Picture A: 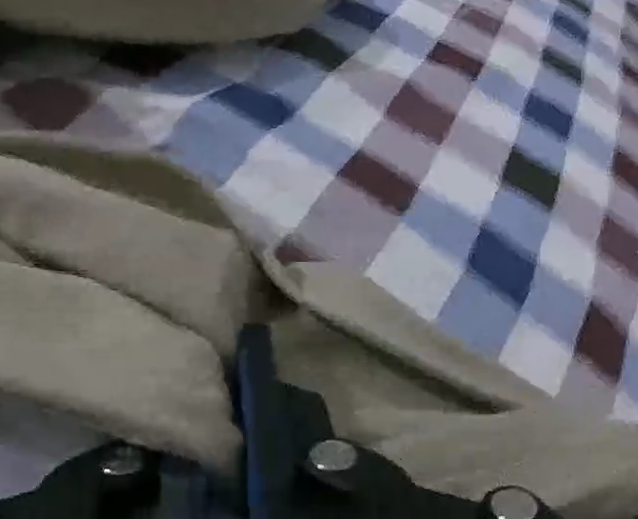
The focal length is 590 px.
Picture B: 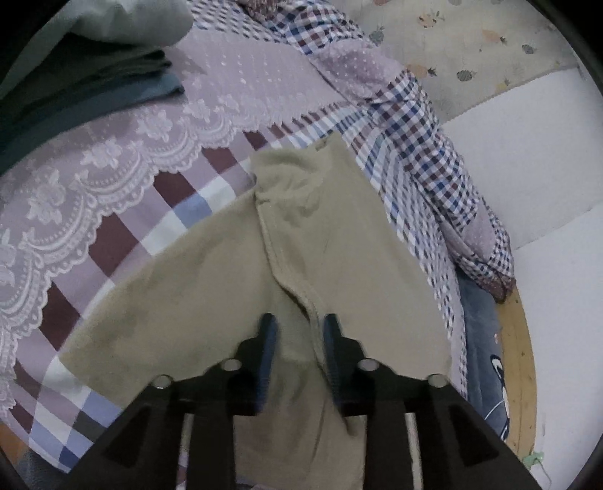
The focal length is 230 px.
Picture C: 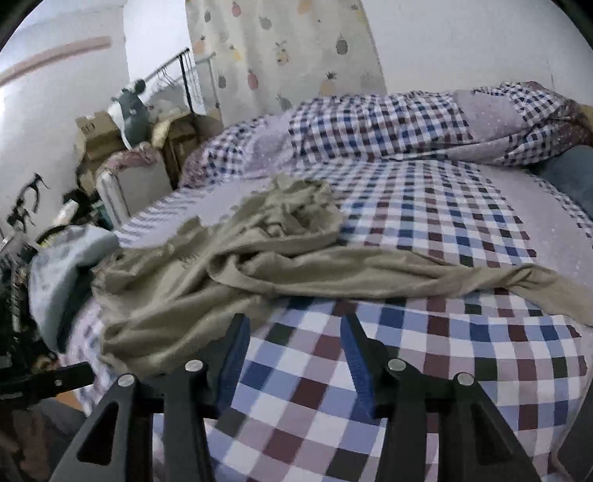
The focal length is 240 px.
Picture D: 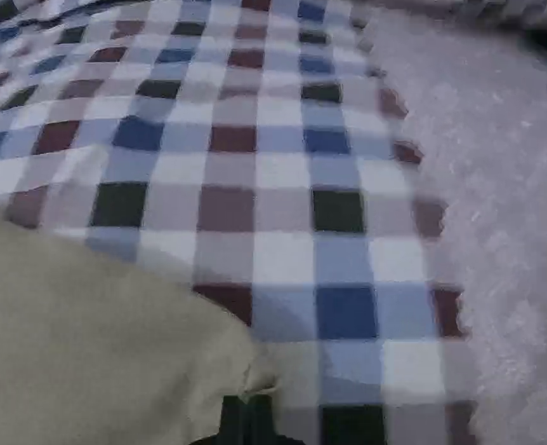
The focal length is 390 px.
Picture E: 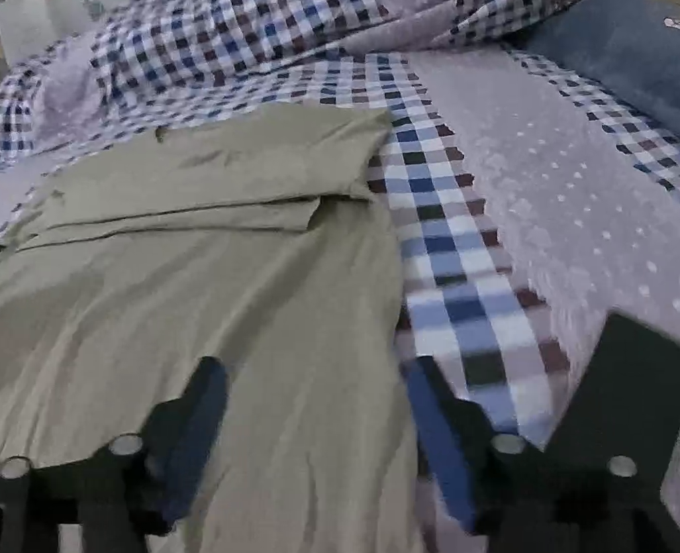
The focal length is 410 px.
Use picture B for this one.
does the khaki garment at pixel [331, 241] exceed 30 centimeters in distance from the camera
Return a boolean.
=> false
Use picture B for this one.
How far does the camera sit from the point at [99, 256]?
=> Roughly 8.1 centimeters.
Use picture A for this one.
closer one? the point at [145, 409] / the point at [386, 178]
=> It looks like the point at [145, 409] is nearer.
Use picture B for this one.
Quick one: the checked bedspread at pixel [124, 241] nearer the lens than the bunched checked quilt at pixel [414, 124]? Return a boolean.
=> true
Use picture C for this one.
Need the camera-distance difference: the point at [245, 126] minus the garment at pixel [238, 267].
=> Roughly 79.3 centimeters farther from the camera.
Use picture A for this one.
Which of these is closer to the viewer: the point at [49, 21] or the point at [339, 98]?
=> Pretty sure it's the point at [49, 21].
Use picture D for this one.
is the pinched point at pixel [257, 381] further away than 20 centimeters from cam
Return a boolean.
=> false
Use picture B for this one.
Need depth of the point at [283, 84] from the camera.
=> The camera is 31.6 centimeters from the point at [283, 84].
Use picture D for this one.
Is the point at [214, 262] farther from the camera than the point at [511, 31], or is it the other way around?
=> The more distant is the point at [511, 31].
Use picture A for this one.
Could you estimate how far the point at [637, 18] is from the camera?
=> 35.5 centimeters from the camera.
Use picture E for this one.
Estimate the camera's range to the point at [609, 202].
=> 34.5 centimeters.
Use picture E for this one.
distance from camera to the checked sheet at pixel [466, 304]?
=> Around 26.2 centimeters.
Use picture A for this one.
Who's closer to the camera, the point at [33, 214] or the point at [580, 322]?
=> The point at [33, 214] is closest.
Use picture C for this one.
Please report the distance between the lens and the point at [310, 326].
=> I'd estimate 22.2 centimeters.
